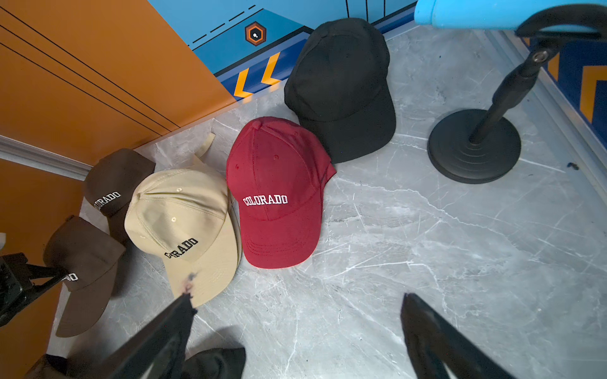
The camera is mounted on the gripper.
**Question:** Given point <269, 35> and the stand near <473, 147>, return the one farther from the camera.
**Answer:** Point <269, 35> is farther.

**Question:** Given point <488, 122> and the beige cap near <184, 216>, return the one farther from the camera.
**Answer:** The beige cap near <184, 216> is farther.

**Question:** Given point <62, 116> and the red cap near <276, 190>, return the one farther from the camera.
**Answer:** Point <62, 116> is farther.

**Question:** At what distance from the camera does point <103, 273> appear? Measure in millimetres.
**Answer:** Point <103, 273> sits about 429 millimetres away.

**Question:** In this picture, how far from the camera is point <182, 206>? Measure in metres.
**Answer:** Roughly 0.38 metres.

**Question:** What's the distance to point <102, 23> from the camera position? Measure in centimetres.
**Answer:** Its depth is about 38 centimetres.

